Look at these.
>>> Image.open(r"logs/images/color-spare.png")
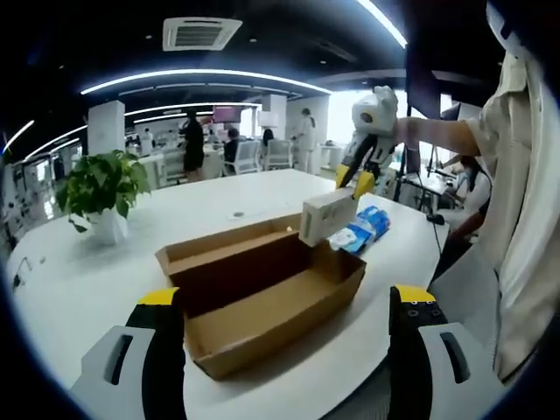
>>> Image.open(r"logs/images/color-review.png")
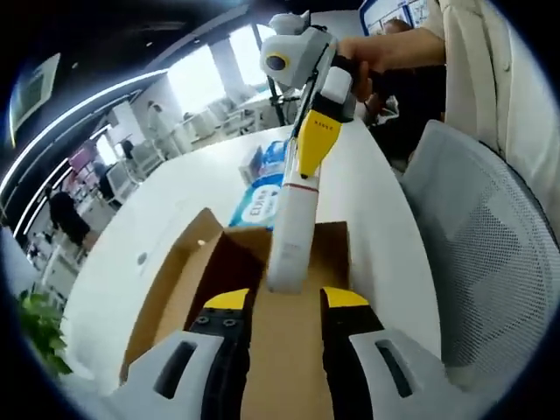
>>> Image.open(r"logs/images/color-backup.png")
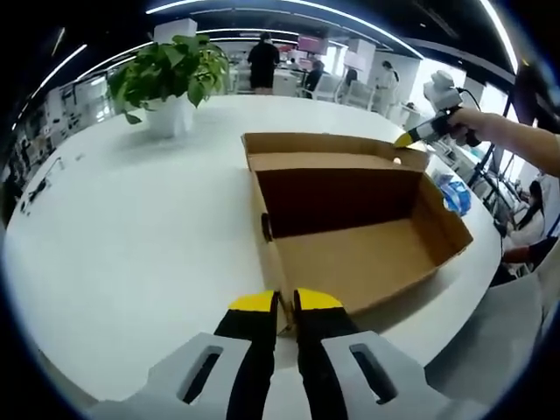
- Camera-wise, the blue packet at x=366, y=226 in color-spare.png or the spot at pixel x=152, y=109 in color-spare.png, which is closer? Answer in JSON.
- {"result": "blue packet at x=366, y=226 in color-spare.png"}
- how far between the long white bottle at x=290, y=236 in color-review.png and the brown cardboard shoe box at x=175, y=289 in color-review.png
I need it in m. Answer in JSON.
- {"result_m": 0.26}
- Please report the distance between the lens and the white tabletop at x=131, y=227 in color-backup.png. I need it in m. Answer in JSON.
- {"result_m": 0.21}
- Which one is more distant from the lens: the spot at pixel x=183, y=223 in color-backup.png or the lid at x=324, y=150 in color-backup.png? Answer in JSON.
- {"result": "lid at x=324, y=150 in color-backup.png"}
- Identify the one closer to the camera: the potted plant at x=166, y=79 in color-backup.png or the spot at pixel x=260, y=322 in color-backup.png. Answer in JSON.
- {"result": "spot at pixel x=260, y=322 in color-backup.png"}
